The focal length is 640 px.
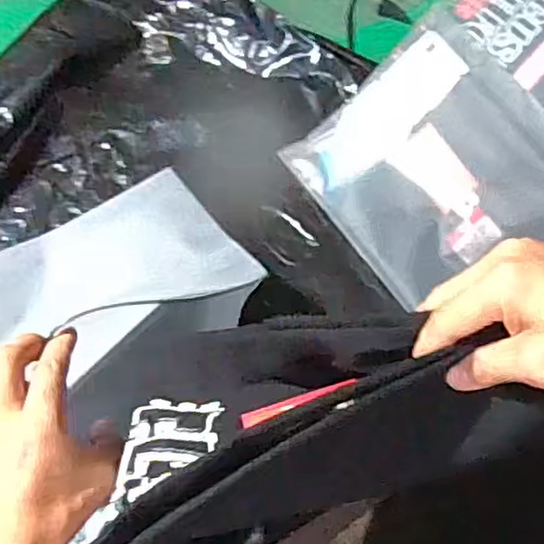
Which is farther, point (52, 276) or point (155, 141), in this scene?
point (155, 141)

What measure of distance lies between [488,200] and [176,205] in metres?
0.340

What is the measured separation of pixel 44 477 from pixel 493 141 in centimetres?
49.3

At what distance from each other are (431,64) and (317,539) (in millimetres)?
1069

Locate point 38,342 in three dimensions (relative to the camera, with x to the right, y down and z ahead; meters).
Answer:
(-0.148, 0.048, 0.463)

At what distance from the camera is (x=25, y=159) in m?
0.772

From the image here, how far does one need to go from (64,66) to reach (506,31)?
1.672 ft

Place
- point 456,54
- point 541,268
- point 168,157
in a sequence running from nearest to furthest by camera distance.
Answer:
point 541,268, point 456,54, point 168,157

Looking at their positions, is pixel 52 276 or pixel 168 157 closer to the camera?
pixel 52 276

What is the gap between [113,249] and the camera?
2.362 feet

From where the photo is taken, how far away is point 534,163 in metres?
0.594

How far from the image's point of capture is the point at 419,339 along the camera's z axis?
34.0cm

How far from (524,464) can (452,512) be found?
0.202m

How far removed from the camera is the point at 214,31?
839 mm

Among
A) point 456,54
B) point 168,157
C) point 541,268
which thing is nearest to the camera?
point 541,268

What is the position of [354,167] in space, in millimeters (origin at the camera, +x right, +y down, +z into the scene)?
(98, -117, 722)

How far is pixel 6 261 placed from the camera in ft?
2.343

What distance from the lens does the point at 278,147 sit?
76.7cm

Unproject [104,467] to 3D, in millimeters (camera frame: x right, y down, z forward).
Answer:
(-106, 131, 450)

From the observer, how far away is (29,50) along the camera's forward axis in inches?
32.36

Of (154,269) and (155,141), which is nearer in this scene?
(154,269)

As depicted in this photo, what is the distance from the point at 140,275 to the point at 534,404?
1.057m

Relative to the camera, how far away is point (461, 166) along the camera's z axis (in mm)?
656
